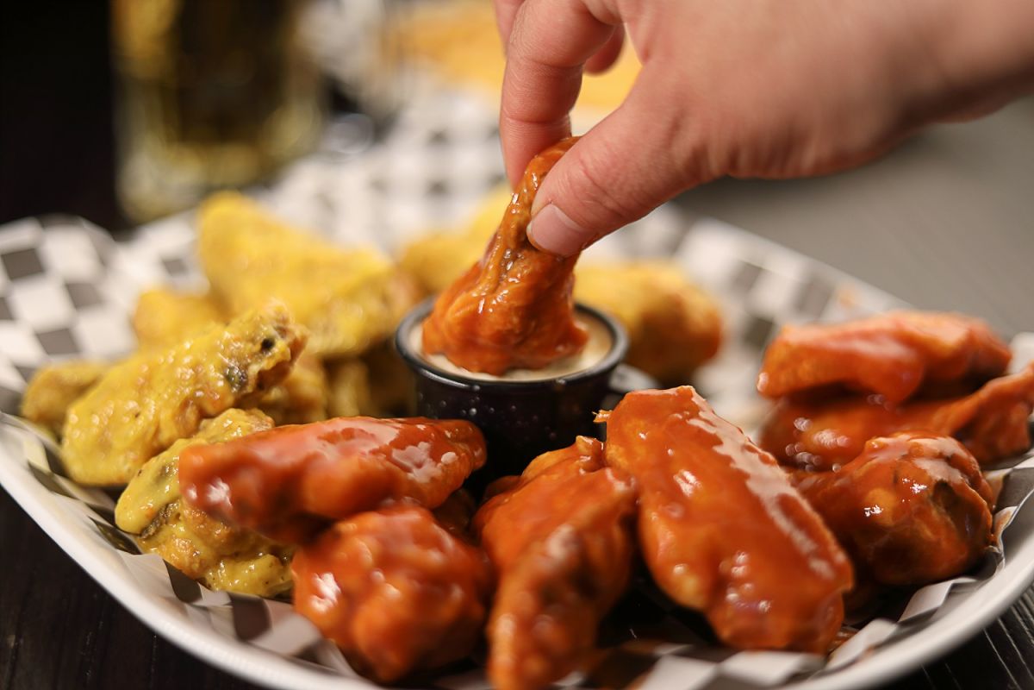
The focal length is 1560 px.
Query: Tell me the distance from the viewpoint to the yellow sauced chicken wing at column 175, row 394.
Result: About 45.6 centimeters.
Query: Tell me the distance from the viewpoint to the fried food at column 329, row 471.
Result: About 39.0 centimeters.
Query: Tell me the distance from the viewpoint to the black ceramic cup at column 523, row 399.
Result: About 46.0 centimeters.
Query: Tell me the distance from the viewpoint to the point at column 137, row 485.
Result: About 44.5 centimeters.
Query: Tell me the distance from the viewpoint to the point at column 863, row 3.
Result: About 36.0 centimeters.
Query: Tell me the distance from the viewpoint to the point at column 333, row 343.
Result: About 52.9 centimeters.
